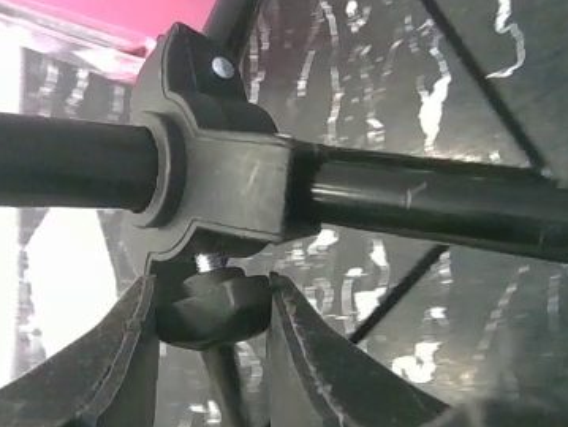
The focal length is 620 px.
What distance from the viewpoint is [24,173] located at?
117mm

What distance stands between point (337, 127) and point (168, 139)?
0.789ft

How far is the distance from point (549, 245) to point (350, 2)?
10.61 inches

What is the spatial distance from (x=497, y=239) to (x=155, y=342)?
6.4 cm

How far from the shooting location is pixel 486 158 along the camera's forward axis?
287 mm

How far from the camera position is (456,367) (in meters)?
0.298

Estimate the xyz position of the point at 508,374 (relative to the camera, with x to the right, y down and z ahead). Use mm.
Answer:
(96, 69, 277)

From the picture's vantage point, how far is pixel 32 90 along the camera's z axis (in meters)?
0.812

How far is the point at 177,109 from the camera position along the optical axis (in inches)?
5.28

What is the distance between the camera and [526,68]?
273 mm

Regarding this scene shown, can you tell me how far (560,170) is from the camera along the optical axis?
10.27 inches

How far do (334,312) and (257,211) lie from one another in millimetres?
249

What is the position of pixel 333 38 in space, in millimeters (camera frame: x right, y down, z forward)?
(28, -102, 364)

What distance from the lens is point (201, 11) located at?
16.31 inches

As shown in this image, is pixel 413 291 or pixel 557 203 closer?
pixel 557 203

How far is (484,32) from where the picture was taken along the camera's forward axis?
0.944 ft

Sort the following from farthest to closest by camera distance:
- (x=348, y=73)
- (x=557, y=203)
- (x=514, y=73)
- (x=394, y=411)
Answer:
(x=348, y=73) → (x=514, y=73) → (x=557, y=203) → (x=394, y=411)

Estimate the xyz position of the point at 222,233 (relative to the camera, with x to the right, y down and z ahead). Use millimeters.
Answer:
(-13, 4, 128)

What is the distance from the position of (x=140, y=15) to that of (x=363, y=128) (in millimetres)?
165

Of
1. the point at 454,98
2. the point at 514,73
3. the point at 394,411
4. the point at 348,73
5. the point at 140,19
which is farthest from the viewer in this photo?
the point at 140,19

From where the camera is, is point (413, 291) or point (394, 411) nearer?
point (394, 411)

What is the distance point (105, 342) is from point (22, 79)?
2.816 ft
